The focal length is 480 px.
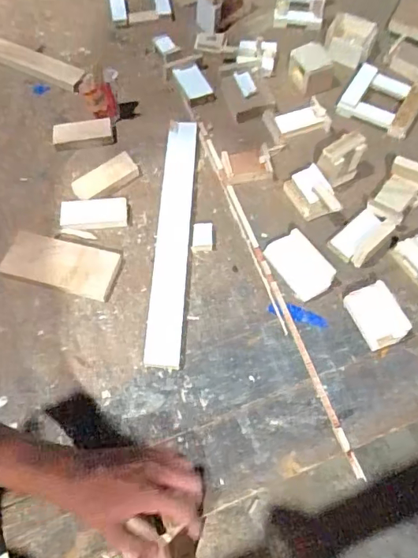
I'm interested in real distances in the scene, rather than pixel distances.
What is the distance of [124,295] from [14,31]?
2.006ft

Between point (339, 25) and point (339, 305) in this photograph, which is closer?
point (339, 305)

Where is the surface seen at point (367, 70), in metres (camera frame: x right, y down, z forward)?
(0.266, -0.348, 0.813)

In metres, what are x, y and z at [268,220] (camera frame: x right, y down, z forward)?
(0.092, -0.089, 0.741)

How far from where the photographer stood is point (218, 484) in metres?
0.545

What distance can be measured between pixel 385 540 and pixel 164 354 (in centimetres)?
95.1

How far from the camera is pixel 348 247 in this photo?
67.8cm

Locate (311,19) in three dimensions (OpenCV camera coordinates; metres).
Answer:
(0.187, -0.474, 0.890)

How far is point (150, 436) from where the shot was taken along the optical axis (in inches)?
22.55

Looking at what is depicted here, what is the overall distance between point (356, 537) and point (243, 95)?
3.641 ft

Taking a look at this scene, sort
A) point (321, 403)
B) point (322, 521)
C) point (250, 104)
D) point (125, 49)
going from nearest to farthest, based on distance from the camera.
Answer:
1. point (321, 403)
2. point (250, 104)
3. point (125, 49)
4. point (322, 521)

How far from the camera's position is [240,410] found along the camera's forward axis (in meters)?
0.587

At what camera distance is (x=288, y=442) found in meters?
0.565

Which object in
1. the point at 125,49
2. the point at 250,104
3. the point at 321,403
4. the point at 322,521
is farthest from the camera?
the point at 322,521

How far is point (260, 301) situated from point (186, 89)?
0.412 metres

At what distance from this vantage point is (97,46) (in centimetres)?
87.9

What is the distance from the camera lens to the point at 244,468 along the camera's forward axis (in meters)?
0.554

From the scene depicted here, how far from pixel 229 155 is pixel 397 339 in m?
0.371

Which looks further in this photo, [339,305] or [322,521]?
[322,521]

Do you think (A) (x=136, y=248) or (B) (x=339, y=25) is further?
(B) (x=339, y=25)

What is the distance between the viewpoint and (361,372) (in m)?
0.602

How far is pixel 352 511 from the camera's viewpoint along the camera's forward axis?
4.111 feet

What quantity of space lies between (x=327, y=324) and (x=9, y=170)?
550 mm
